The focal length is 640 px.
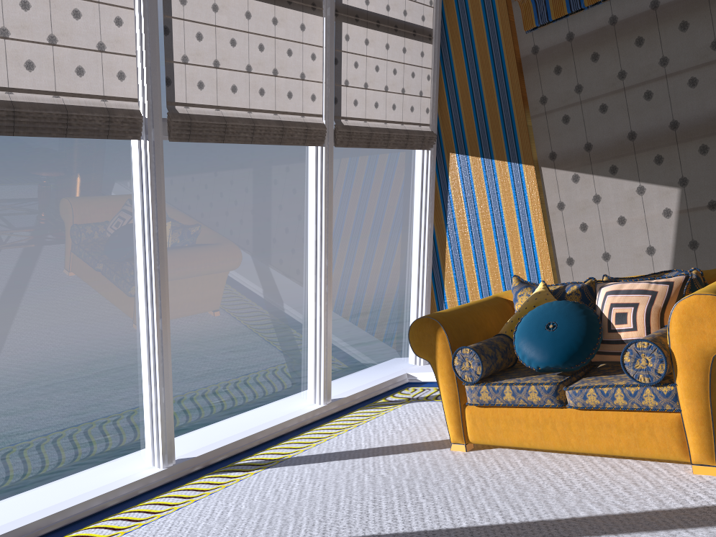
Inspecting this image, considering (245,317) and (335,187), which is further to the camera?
(335,187)

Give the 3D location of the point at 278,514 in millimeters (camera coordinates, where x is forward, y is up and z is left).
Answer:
(3265, -1258, 408)

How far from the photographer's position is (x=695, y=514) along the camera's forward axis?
2478 mm

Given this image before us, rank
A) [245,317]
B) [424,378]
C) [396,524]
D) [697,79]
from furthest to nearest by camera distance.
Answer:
[245,317]
[424,378]
[697,79]
[396,524]

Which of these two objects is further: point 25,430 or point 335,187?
point 335,187

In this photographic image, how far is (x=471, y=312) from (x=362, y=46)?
2480 millimetres

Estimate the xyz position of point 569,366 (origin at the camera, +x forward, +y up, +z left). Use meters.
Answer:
(3.28, -0.50, -1.10)

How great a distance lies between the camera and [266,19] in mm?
4427

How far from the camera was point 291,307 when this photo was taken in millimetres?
28929

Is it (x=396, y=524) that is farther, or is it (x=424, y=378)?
(x=424, y=378)

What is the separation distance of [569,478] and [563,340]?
0.69 meters

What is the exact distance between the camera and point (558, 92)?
527 centimetres

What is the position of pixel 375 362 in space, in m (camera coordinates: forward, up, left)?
(31.10, -4.58, -0.88)

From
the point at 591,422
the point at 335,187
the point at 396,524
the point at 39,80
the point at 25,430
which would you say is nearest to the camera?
the point at 396,524

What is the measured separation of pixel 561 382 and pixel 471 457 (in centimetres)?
71

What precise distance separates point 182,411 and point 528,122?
23.8 m

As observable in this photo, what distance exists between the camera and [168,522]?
3.43 meters

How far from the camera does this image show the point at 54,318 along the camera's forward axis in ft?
77.6

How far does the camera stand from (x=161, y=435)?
4.19 m

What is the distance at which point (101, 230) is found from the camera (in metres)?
24.9

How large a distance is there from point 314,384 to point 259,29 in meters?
2.80

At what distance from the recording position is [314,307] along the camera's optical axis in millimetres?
5241

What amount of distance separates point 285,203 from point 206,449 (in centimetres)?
2489
